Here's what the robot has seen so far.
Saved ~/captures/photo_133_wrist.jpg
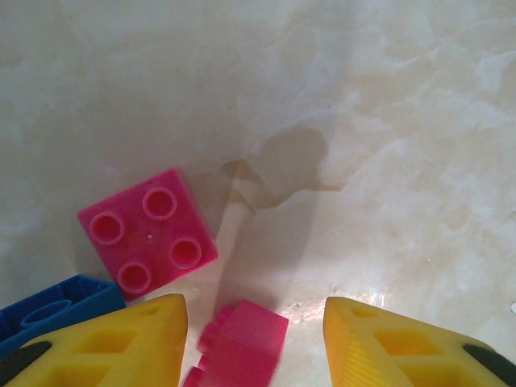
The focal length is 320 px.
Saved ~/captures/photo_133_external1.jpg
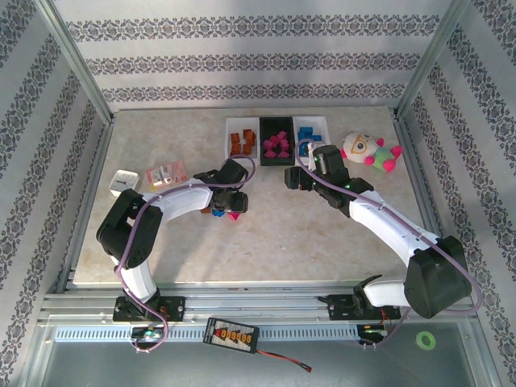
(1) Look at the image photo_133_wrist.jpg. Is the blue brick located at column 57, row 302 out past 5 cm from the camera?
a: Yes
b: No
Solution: a
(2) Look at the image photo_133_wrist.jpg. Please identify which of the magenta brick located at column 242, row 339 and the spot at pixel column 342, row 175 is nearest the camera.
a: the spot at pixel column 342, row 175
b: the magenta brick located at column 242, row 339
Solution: b
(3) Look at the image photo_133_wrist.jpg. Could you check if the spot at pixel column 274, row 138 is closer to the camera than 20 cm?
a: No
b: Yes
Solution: b
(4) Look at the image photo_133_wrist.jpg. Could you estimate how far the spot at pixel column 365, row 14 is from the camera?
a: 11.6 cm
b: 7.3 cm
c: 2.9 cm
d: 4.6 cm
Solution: a
